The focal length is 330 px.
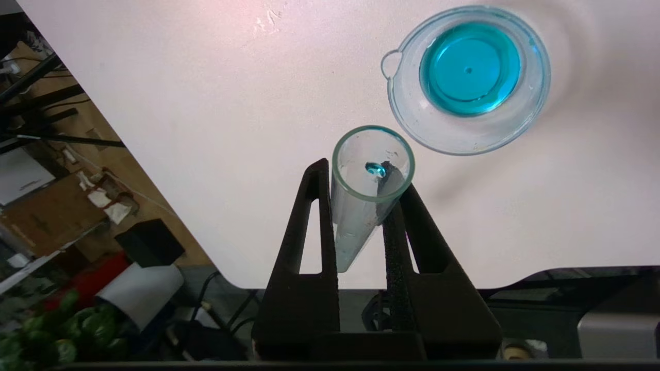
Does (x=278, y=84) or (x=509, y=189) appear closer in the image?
(x=509, y=189)

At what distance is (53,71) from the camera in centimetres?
163.5

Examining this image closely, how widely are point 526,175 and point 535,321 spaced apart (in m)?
0.163

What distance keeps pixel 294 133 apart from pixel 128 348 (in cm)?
225.7

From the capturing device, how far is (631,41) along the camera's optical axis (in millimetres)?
186

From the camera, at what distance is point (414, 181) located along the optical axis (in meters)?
0.292

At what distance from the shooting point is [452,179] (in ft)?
0.904

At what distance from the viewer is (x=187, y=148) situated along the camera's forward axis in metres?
0.397

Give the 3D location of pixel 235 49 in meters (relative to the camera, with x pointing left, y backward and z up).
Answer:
(0.082, -0.297, 0.120)

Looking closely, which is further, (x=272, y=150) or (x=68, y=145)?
(x=68, y=145)

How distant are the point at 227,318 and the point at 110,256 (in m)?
1.036

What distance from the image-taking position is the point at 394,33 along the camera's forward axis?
0.236m

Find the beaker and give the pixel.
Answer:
[467,129]

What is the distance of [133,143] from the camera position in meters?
0.437

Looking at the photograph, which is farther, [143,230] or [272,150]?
[143,230]

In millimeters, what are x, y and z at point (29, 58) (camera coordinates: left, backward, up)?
(1541, -1707, 645)

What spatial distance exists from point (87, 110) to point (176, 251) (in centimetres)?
99.2

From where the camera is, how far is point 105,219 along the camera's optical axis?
2177 millimetres
